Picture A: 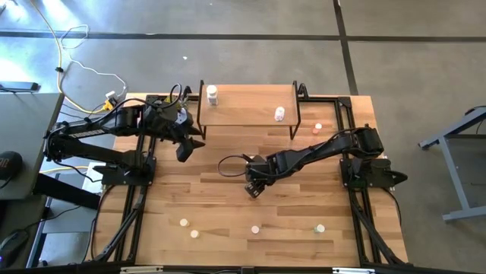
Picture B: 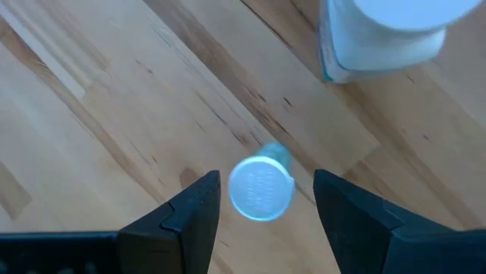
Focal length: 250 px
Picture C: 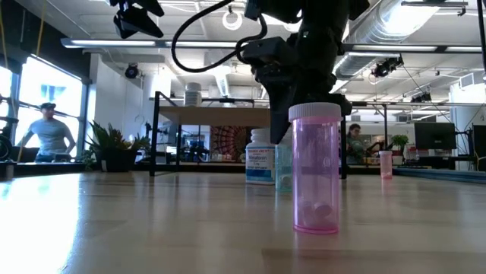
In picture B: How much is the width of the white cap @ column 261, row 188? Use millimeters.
Something like 26mm.
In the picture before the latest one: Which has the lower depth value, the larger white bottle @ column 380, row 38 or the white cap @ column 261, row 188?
The closer one is the larger white bottle.
